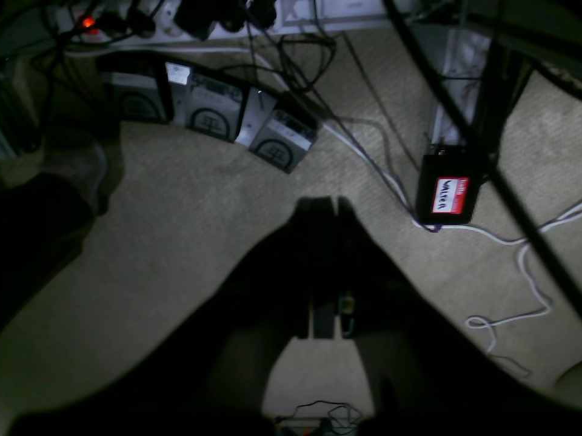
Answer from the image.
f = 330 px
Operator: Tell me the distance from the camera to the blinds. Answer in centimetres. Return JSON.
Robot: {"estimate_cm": null}
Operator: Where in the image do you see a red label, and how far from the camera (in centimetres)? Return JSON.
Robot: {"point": [447, 192], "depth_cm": 55.9}
